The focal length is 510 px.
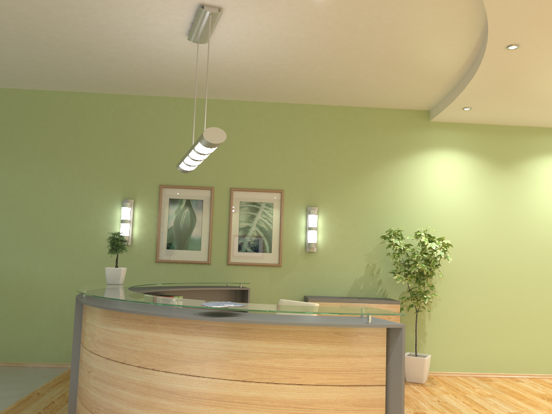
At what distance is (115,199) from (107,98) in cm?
132

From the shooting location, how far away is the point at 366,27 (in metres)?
4.59

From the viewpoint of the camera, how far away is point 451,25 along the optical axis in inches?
177

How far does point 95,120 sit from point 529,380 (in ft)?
21.3

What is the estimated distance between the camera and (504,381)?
21.0 ft

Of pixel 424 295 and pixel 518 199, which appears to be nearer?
pixel 424 295

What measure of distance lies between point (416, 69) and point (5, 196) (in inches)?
205

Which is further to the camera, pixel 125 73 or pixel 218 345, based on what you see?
pixel 125 73

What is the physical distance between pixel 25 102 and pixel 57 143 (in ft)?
2.22

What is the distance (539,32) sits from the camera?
4.24 metres

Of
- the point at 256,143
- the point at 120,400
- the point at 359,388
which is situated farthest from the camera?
the point at 256,143

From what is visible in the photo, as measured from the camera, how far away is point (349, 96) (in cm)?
650

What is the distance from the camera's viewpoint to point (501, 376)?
262 inches

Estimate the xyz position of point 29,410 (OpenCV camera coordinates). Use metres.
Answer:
(-2.21, 1.82, 4.59)

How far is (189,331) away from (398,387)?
1236 millimetres

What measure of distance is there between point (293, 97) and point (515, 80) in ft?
8.47

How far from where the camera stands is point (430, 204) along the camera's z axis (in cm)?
683

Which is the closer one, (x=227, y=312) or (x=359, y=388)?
(x=359, y=388)

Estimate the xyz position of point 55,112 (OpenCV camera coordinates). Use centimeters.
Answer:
(-284, -122, 666)

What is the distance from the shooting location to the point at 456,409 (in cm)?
510

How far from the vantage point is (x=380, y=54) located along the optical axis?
516cm

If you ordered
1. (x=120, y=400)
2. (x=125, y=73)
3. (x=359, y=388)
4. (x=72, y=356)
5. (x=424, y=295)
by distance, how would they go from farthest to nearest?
(x=424, y=295) > (x=125, y=73) > (x=72, y=356) > (x=120, y=400) > (x=359, y=388)

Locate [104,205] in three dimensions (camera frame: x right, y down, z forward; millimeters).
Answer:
(-2190, -18, 6575)
